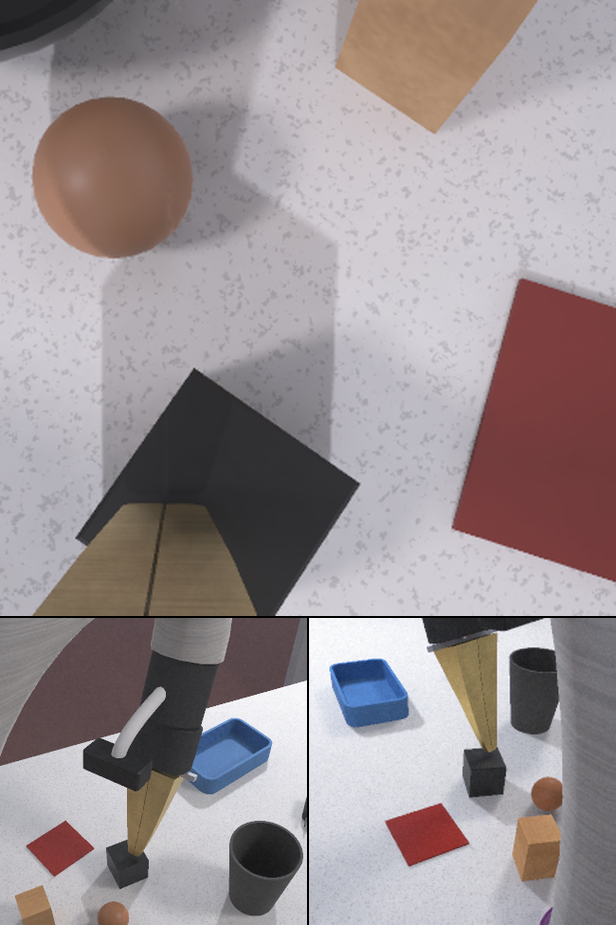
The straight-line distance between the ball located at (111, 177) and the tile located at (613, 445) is 5.4 inches.
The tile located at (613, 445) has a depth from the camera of 7.7 inches.
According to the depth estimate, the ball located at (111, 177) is 6.1 inches from the camera.
